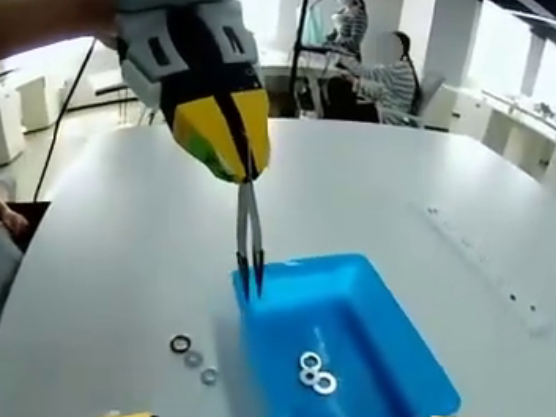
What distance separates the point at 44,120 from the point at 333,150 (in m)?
4.054

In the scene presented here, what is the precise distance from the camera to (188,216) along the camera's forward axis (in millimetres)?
427

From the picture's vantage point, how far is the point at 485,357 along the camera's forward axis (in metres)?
0.255

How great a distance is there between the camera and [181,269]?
1.108ft

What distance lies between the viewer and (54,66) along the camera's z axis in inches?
133.37

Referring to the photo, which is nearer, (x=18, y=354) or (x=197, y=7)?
(x=197, y=7)

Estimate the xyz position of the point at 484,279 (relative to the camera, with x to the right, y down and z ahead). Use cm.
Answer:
(26.4, 8.1, 36.1)

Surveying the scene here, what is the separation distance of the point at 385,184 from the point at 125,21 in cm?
49.5

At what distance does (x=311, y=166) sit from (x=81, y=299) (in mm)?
439

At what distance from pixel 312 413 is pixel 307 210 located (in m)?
0.293

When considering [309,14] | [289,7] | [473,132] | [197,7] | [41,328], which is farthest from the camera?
[289,7]

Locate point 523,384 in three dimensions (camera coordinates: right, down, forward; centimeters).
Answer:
(24.1, 15.9, 22.4)

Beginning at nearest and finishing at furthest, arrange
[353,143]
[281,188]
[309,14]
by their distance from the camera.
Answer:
1. [281,188]
2. [353,143]
3. [309,14]

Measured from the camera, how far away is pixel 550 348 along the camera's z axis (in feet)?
0.857

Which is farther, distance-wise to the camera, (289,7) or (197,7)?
(289,7)

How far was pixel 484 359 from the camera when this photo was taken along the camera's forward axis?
0.253 m

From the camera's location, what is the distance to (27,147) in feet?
9.388

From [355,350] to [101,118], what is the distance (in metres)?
4.088

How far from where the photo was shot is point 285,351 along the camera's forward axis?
0.839 ft

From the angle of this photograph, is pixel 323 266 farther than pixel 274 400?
Yes

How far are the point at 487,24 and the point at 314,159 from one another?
4786 mm

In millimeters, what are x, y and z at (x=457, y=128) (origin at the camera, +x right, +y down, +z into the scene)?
(1990, -995, 3325)

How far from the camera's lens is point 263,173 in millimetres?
555
